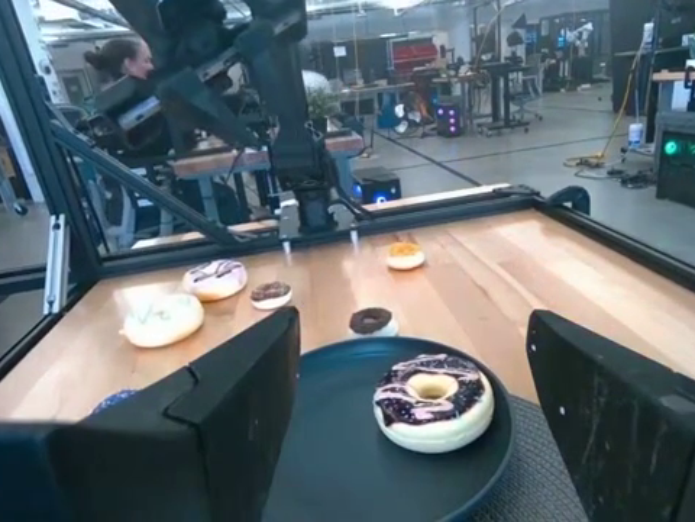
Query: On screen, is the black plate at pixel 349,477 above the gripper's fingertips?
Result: no
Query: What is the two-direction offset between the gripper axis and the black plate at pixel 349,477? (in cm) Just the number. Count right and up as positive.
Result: -2.6, -18.4
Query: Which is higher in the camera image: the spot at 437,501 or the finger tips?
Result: the finger tips
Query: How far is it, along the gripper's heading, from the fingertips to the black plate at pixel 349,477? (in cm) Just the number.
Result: 14.0
